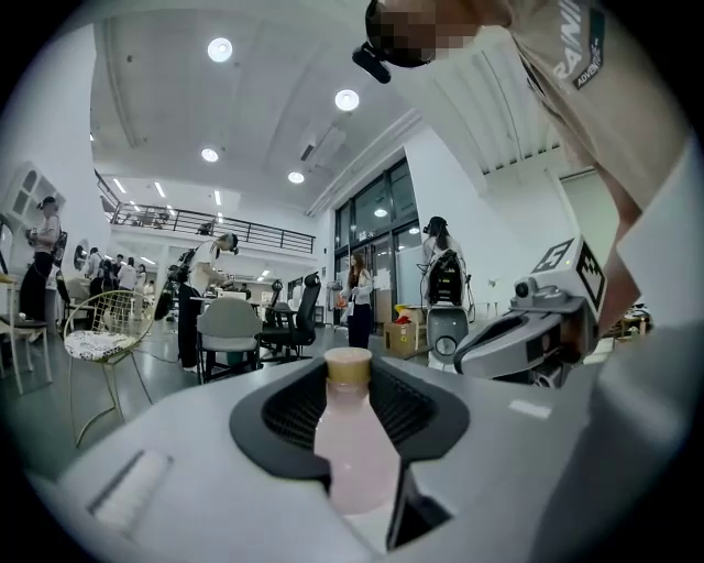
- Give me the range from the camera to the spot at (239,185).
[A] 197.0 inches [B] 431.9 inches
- A
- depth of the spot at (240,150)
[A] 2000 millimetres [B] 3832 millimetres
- B
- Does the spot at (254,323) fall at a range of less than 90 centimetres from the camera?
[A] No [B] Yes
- A
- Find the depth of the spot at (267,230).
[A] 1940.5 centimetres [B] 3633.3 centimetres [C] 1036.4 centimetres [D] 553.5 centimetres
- D
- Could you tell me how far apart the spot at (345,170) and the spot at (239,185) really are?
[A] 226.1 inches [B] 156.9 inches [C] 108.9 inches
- B
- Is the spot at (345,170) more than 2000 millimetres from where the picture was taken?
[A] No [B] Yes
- B
